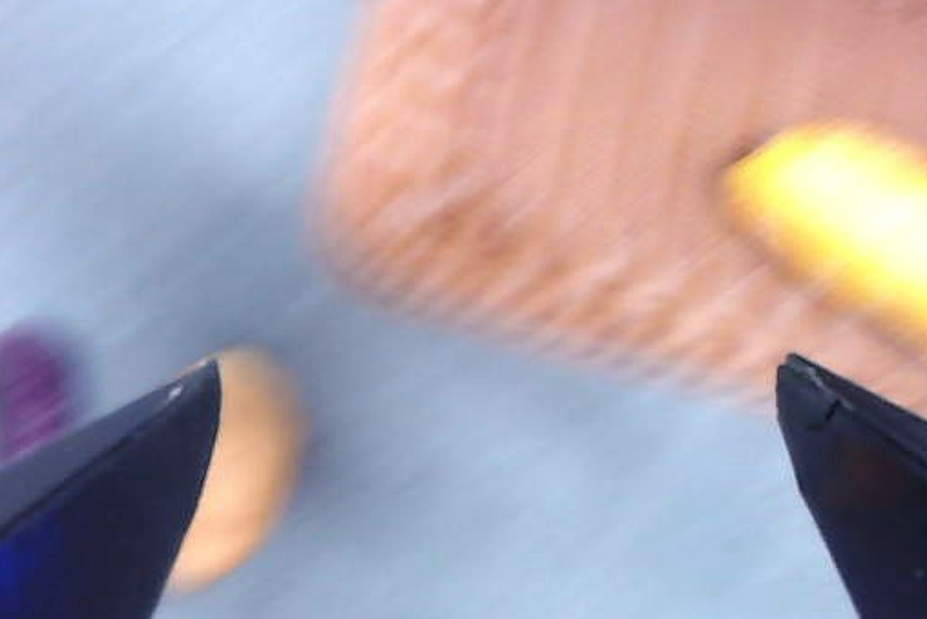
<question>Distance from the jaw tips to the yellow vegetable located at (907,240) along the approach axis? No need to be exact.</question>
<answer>17 centimeters along the approach axis.</answer>
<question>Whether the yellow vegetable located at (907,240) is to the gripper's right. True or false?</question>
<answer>true</answer>
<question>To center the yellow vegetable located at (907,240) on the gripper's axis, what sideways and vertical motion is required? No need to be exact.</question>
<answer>Shift 15 centimeters to the right and 4 centimeters down.</answer>
